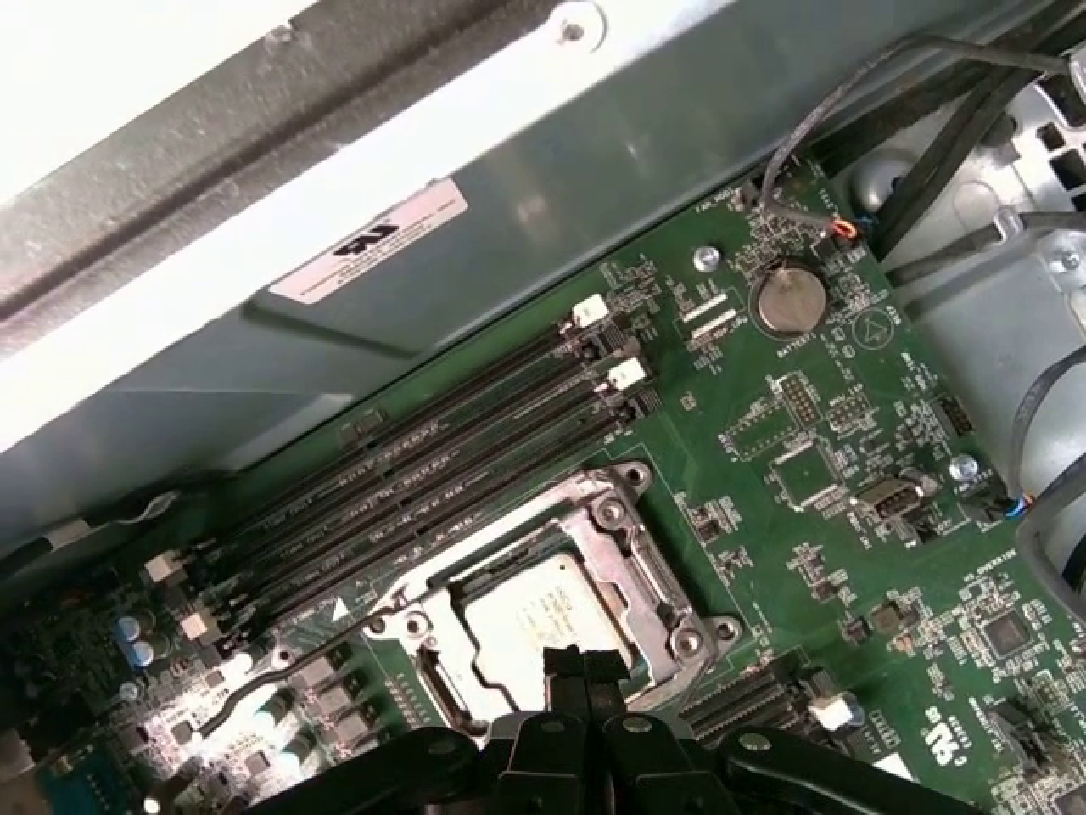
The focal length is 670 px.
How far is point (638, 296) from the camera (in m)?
0.206
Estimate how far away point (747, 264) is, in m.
0.205
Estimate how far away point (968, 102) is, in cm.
20.5
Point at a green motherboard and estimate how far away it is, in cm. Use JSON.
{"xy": [733, 357], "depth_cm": 20.5}
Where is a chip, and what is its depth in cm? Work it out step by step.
Pixel: (1008, 632)
Edge pixels: (989, 644), (1026, 623)
Size in the image = √((1026 − 989)² + (644 − 623)²) = 43 px
Actual size ≈ 1.3 cm
Depth = focal length × actual size ÷ size in the image = 670 × 1.3 ÷ 43 = 20.3 cm
